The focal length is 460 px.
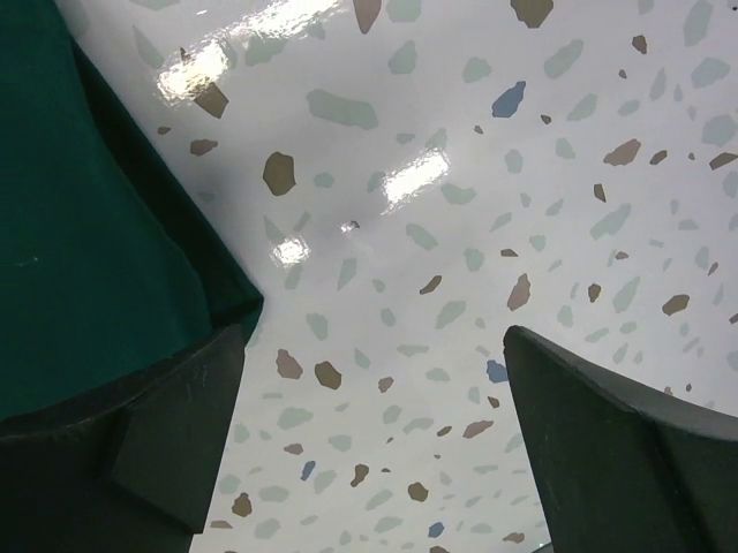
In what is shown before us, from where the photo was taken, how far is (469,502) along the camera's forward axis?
0.32 metres

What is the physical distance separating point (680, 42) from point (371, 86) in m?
0.15

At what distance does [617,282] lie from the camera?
0.27 meters

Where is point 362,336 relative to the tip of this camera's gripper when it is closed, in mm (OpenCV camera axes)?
(-7, 11, 94)

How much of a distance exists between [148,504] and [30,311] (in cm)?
15.1

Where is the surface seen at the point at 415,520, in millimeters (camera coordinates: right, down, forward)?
(26, 165, 315)

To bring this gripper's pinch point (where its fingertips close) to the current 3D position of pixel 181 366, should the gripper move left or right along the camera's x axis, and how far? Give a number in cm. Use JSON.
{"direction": "left", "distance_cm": 4.4}

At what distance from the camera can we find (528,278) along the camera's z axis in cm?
25.1

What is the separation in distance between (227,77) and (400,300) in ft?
0.43

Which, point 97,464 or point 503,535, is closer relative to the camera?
point 97,464

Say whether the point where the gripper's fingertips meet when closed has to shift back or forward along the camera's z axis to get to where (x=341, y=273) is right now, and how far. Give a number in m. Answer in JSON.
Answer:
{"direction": "forward", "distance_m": 0.077}

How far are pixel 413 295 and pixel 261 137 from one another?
10.8 cm

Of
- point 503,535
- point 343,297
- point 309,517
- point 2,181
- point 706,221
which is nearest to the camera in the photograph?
point 2,181

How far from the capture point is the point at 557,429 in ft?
0.35

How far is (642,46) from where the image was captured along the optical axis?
0.21 meters

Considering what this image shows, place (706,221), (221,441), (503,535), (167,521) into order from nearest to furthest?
(167,521), (221,441), (706,221), (503,535)

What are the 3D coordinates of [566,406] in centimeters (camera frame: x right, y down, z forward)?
(4.3, 2.8, 10.2)

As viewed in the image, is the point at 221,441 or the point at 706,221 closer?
the point at 221,441

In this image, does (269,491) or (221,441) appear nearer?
(221,441)

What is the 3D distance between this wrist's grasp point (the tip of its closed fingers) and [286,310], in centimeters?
9.0

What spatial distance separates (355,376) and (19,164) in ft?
0.58

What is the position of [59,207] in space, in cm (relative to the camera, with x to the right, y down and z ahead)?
(-12.4, -3.0, 17.5)

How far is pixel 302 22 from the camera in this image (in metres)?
0.18

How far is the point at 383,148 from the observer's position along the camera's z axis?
0.675 ft

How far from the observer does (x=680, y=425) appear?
2.66 inches

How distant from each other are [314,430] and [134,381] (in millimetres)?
179

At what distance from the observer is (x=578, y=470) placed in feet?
0.32
